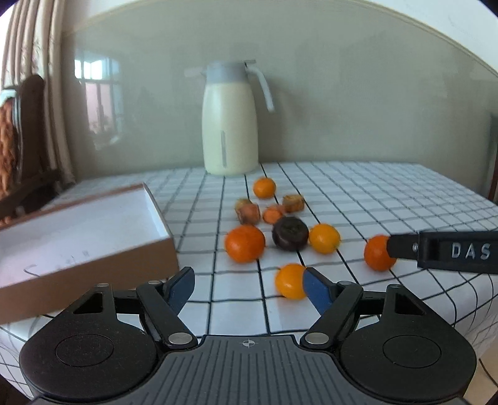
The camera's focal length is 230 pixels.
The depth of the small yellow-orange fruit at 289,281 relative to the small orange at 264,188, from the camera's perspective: closer.
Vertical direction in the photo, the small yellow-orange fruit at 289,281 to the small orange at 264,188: up.
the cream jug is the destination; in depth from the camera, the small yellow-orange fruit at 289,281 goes farther
